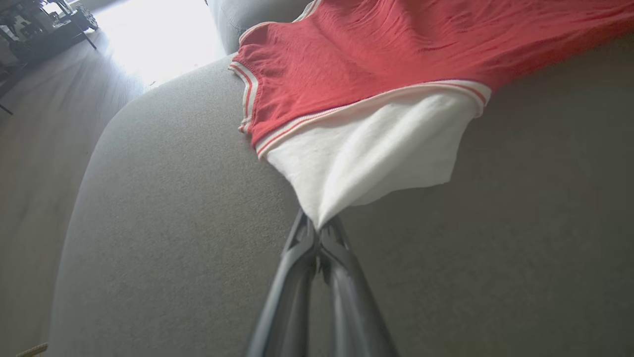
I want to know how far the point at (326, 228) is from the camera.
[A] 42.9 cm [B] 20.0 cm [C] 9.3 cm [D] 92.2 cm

[C]

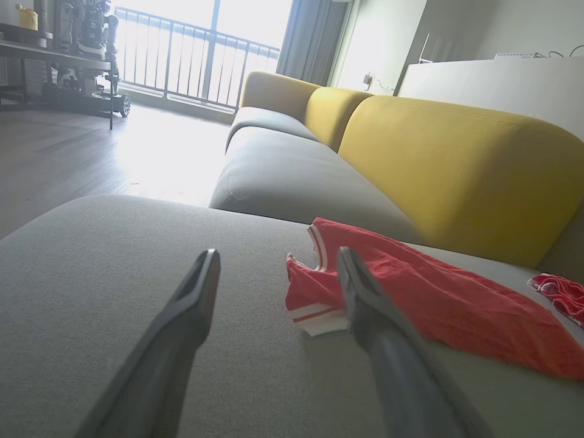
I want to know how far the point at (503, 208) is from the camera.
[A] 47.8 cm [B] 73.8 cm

[B]

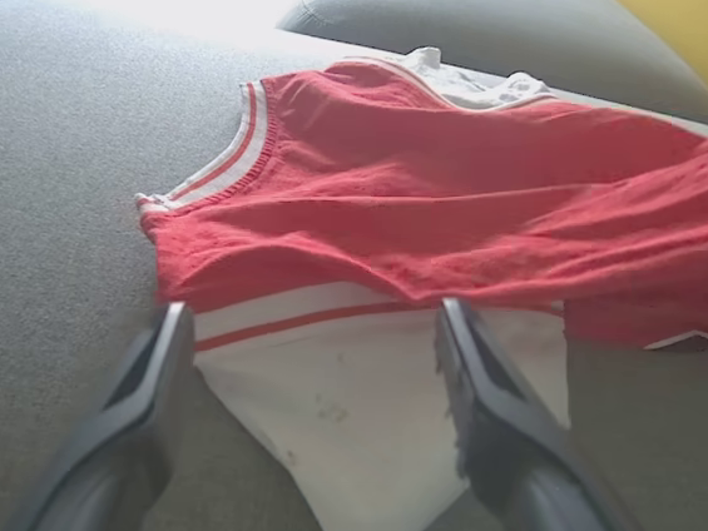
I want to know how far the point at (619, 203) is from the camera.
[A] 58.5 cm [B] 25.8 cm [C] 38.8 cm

[B]

